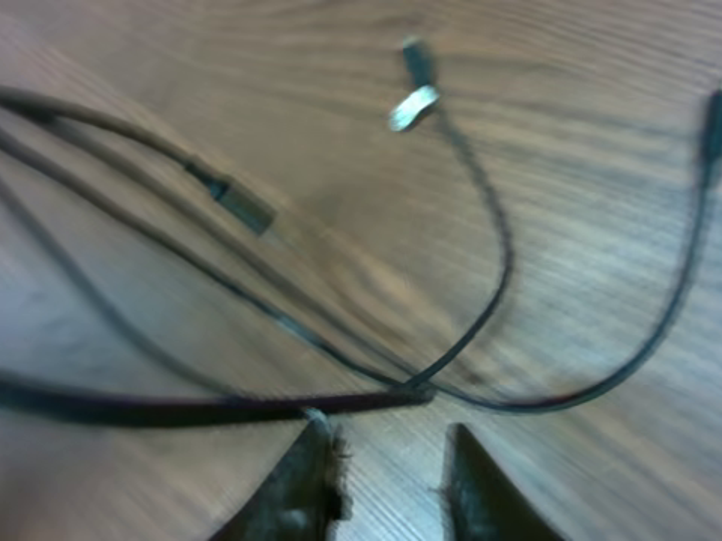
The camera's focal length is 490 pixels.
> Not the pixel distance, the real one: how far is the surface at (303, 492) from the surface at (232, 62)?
30.8cm
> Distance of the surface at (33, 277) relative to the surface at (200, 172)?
18.5cm
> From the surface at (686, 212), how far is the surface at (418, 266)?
11.4cm
